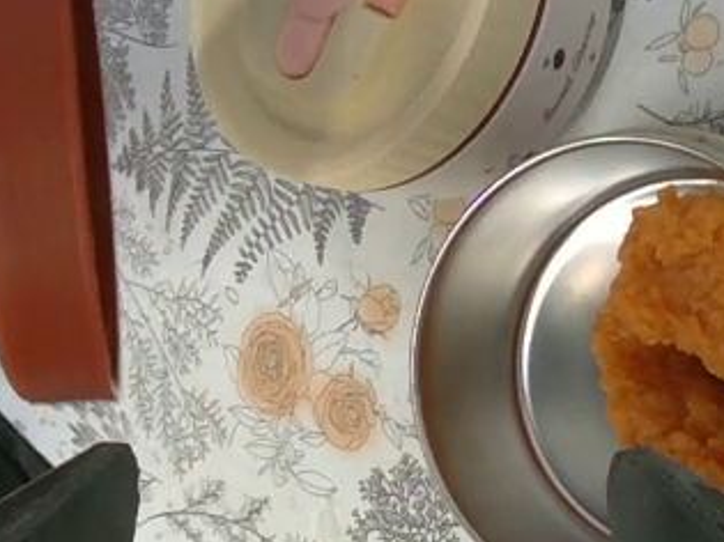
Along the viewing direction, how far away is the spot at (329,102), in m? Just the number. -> 0.275
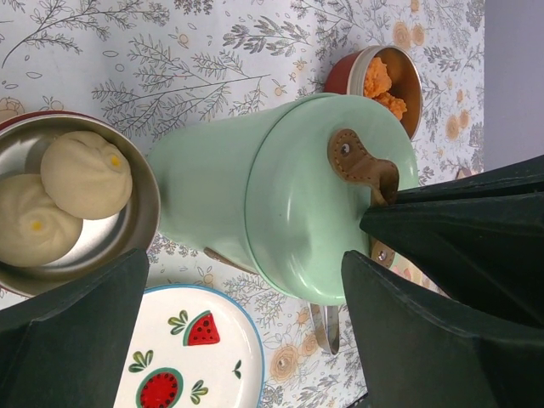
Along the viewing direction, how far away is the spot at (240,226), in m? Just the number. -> 0.180
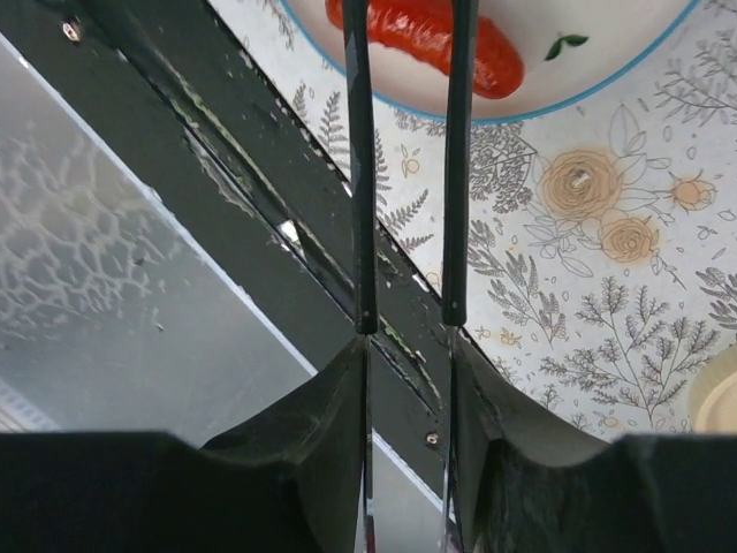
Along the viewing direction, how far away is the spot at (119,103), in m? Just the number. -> 0.317
